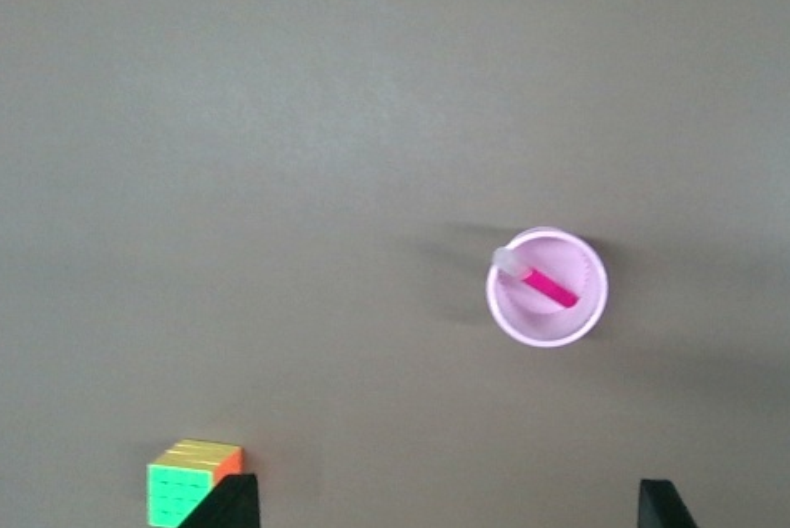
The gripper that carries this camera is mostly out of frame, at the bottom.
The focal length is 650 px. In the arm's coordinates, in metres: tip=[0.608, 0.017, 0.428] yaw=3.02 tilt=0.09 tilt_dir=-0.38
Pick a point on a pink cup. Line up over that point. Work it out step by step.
Pink cup: pixel (534, 320)
Going straight down, the gripper lands at: (514, 323)
Error right in the picture ≈ 0.015 m
Error up in the picture ≈ -0.005 m
Picture right, in the arm's axes = (cos(yaw), sin(yaw)) = (cos(3.02), sin(3.02)) = (-0.993, 0.121)
Picture up, in the arm's axes = (-sin(yaw), cos(yaw)) = (-0.121, -0.993)
Move = error right * picture right + error up * picture up = 0.015 * (-0.993, 0.121) + (-0.005) * (-0.121, -0.993) = (-0.014, 0.007) m
New position = tip + move = (0.608, 0.017) + (-0.014, 0.007) = (0.594, 0.024) m
Length of the move = sqrt((-0.014)^2 + 0.007^2) = 0.016 m
Lined up before the move (within 0.02 m)? 0.016 < 0.02, so yes
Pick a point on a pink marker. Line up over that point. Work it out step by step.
Pink marker: pixel (508, 262)
Going straight down, the gripper lands at: (514, 323)
Error right in the picture ≈ -0.003 m
Error up in the picture ≈ 0.049 m
Picture right, in the arm's axes = (cos(yaw), sin(yaw)) = (cos(3.02), sin(3.02)) = (-0.993, 0.121)
Picture up, in the arm's axes = (-sin(yaw), cos(yaw)) = (-0.121, -0.993)
Move = error right * picture right + error up * picture up = -0.003 * (-0.993, 0.121) + 0.049 * (-0.121, -0.993) = (-0.003, -0.049) m
New position = tip + move = (0.608, 0.017) + (-0.003, -0.049) = (0.605, -0.032) m
Length of the move = sqrt((-0.003)^2 + (-0.049)^2) = 0.049 m
Lined up before the move (within 0.02 m)? 0.049 >= 0.02, so no
